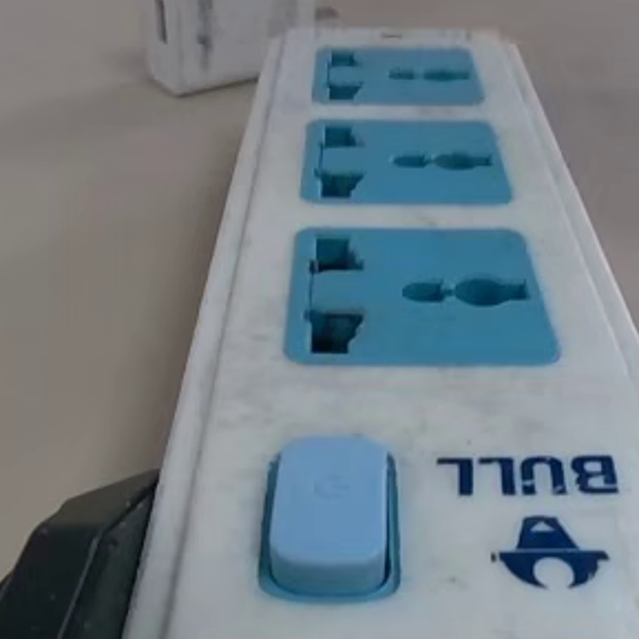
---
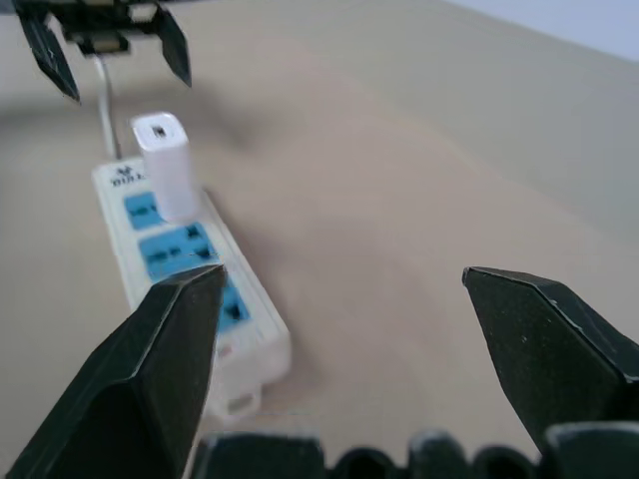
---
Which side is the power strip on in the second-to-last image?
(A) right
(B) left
A
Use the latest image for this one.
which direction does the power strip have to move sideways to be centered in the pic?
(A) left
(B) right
B
